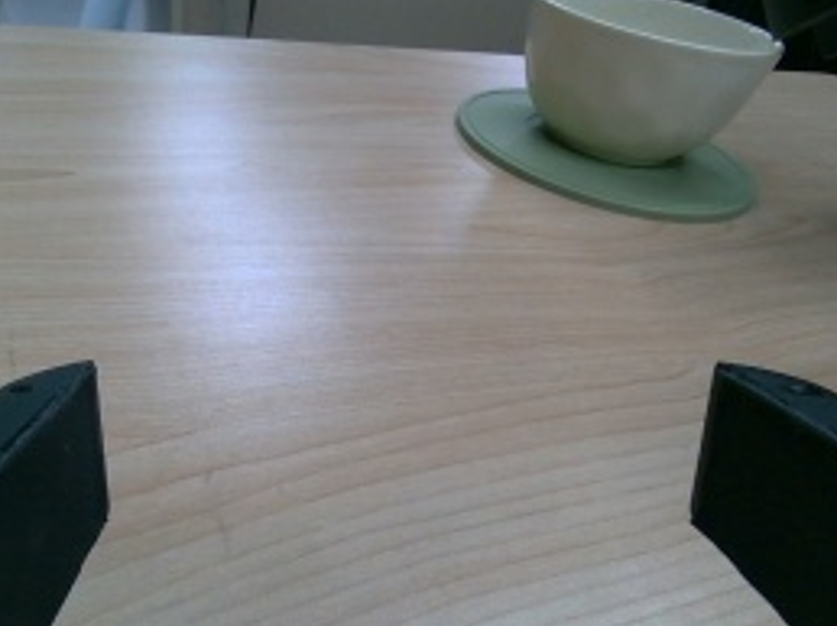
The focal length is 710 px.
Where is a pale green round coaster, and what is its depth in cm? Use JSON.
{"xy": [699, 186], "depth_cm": 35.3}
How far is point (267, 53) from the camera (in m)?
0.431
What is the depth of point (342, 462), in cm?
17.9
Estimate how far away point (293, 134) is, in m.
0.338
